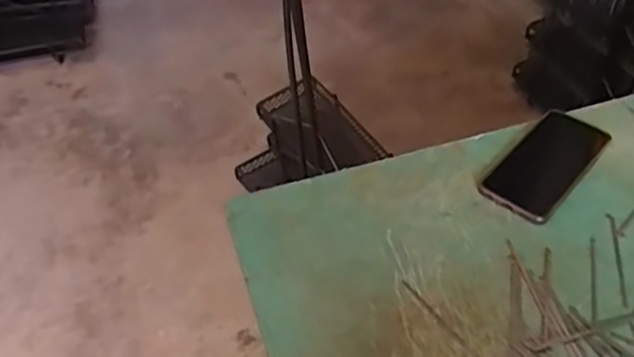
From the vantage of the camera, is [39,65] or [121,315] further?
[39,65]

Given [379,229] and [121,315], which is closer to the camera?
[379,229]

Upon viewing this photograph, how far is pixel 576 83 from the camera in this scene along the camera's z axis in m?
1.472

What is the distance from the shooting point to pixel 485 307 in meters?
0.531

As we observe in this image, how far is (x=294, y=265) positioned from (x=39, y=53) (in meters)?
1.690

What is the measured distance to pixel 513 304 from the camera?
0.533 meters

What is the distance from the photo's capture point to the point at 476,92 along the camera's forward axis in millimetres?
1729

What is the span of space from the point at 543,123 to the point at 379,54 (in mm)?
1233

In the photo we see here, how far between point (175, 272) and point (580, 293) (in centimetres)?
97.7

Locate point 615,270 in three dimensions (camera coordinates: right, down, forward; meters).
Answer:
(0.276, 0.085, 0.560)

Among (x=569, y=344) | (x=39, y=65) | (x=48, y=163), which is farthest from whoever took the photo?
(x=39, y=65)

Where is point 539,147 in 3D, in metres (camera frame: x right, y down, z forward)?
(0.247, -0.035, 0.670)

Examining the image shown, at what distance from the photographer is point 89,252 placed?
137.9cm

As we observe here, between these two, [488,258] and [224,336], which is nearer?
[488,258]

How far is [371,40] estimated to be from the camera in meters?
1.931

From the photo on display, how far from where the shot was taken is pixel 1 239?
144.5 centimetres

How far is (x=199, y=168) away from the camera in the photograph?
1605mm

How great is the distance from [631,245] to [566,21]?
3.515 feet

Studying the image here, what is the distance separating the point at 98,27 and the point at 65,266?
1.054 metres

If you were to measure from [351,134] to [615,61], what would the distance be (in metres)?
0.617

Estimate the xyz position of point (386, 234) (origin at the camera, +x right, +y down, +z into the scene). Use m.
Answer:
(0.068, 0.055, 0.587)

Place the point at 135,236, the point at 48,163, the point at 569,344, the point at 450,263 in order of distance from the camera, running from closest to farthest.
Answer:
the point at 569,344 < the point at 450,263 < the point at 135,236 < the point at 48,163

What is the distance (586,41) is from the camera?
1446 millimetres
